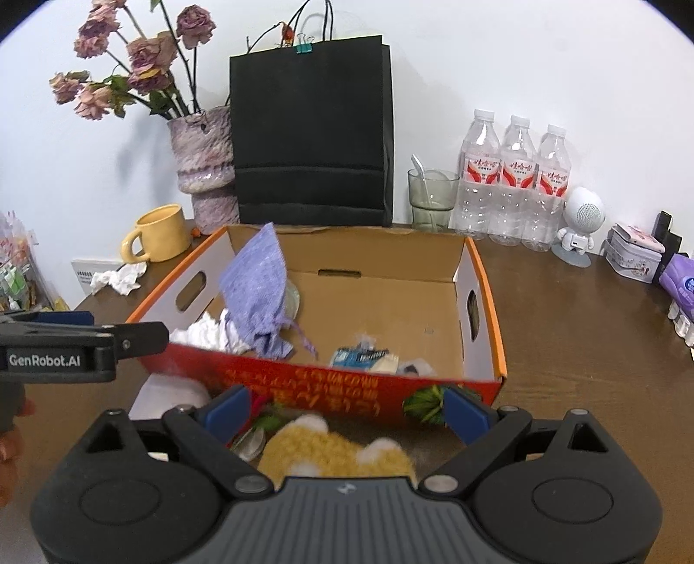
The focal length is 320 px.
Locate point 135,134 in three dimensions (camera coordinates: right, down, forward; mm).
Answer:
(-523, -440, 579)

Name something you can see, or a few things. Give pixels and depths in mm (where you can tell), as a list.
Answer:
- pouch [258, 286]: 300 mm
- yellow plush [338, 454]

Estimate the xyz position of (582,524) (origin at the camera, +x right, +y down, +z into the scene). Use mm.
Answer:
(41, 37, 36)

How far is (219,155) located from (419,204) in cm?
35.5

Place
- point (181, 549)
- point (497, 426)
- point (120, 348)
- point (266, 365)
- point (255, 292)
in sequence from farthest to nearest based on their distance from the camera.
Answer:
point (255, 292), point (266, 365), point (120, 348), point (497, 426), point (181, 549)

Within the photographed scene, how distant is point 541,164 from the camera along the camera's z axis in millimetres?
411

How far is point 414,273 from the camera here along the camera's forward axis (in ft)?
1.36

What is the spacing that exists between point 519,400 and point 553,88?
19.57 inches

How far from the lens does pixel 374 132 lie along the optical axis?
39.2cm

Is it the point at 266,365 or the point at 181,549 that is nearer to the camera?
the point at 181,549

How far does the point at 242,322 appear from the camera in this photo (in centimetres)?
29.2

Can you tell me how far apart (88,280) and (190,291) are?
104.1 centimetres

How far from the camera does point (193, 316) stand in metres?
0.36

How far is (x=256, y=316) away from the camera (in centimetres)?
29.0

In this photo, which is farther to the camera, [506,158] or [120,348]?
[506,158]

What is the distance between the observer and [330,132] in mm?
411

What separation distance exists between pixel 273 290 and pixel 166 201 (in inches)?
23.57

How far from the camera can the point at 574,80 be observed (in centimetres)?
32.8
